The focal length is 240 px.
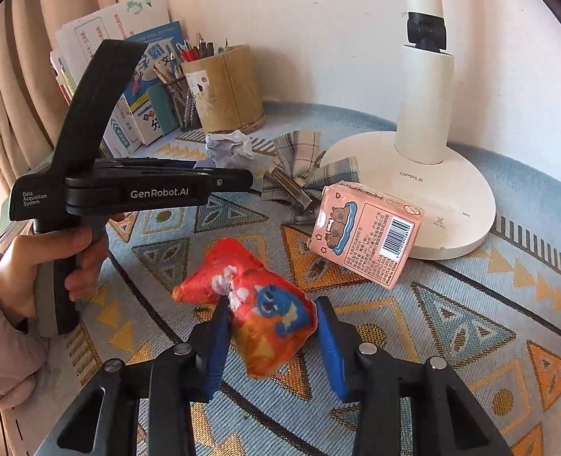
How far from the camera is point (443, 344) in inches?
3.88

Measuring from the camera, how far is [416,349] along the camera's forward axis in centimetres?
10.1

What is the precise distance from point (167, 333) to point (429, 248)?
0.166 metres

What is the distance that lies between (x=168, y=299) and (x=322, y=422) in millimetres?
120

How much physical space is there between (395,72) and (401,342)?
27.8 centimetres

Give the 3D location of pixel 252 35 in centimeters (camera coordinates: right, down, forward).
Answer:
(-3.7, -28.6, 27.1)

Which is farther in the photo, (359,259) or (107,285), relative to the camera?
(107,285)

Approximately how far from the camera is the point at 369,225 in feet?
0.402

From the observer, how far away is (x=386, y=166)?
0.179m

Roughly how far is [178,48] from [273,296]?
46.4cm

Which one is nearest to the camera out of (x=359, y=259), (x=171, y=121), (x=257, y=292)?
(x=257, y=292)

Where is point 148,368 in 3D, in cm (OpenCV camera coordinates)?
(-4.8, 5.1, 6.7)

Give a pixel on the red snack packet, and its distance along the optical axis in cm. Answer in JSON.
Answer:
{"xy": [253, 304], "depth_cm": 10.2}

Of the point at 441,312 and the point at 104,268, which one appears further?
the point at 104,268

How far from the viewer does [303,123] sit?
0.310m

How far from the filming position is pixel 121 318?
135 mm

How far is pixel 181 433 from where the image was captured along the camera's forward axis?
0.131 feet

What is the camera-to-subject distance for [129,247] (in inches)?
7.24
